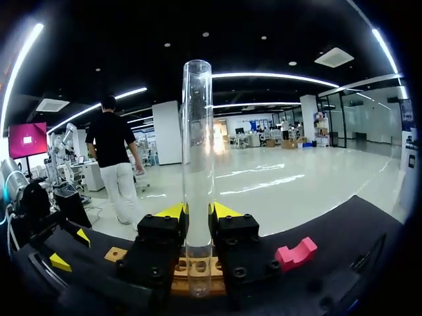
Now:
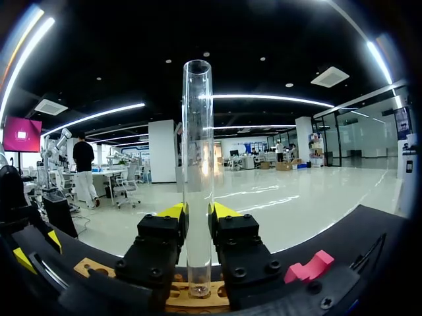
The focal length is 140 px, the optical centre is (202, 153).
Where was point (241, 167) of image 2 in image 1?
[247, 145]
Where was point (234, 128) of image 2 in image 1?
[238, 105]
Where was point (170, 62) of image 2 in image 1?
[169, 46]
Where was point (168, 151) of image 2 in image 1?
[173, 132]
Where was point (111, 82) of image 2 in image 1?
[111, 71]
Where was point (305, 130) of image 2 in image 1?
[310, 108]
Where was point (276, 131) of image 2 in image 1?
[281, 109]
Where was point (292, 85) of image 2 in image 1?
[295, 63]
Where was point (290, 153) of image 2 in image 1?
[295, 131]
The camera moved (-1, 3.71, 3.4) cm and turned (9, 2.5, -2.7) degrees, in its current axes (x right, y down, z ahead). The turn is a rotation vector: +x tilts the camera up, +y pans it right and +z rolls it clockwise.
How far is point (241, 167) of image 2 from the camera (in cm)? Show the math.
Same point in image 1: (247, 145)
Lens distortion: small
Corrected for the turn = (247, 145) rotated by (-9, -2.5, 2.7) degrees = (240, 169)
Disparity in y = 169 − 167 = 2 px, too small to triangulate
Depth by eye ≈ 560.0 cm
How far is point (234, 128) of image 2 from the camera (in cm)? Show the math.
Same point in image 1: (238, 105)
Lens distortion: small
Corrected for the turn = (238, 105) rotated by (-9, -2.5, 2.7) degrees = (232, 130)
Disparity in x = 232 − 234 = -2 px, too small to triangulate
Depth by eye ≈ 525.2 cm
